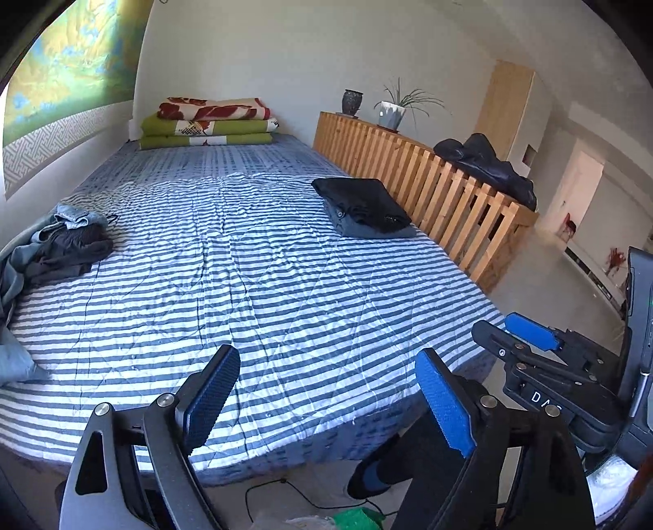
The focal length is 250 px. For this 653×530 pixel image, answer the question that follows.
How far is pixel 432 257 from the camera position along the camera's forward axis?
24.69 inches

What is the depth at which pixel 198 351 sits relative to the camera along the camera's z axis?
0.295m

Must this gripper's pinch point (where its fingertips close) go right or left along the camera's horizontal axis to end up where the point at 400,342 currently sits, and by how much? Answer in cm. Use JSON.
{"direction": "right", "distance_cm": 11.2}

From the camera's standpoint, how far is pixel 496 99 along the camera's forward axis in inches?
79.16

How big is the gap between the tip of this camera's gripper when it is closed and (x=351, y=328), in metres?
0.263

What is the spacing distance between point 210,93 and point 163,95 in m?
0.421

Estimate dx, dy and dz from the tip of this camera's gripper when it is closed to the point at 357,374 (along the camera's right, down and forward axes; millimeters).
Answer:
(36, 104, 192)

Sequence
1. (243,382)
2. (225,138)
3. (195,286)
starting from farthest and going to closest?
(225,138)
(195,286)
(243,382)

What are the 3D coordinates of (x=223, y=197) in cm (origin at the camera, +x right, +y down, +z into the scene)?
(-31.8, -22.3, 67.3)

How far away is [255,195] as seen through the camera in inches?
28.57

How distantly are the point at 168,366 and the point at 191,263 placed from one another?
0.714 ft

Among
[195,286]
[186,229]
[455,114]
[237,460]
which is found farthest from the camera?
[455,114]

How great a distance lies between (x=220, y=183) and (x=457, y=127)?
2.770m

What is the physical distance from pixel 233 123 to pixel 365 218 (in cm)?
131.3

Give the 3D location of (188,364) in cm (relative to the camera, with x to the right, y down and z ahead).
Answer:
(-18.7, 12.1, 27.5)

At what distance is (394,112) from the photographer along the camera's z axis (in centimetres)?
105.3

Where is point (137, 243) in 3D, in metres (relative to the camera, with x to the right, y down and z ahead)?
(-0.429, -0.065, 0.430)

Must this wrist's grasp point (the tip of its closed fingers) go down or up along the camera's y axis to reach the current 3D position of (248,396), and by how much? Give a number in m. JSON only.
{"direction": "down", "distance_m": 0.115}

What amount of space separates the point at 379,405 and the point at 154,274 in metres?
0.434

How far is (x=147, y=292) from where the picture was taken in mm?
343

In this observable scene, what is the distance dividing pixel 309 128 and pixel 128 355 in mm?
2152

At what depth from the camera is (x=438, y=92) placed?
195.3 cm

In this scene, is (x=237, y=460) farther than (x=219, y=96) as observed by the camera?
No

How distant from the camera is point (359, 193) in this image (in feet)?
2.230

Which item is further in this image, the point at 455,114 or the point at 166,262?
the point at 455,114

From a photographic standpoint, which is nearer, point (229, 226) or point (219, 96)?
point (229, 226)

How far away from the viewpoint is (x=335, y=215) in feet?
2.008
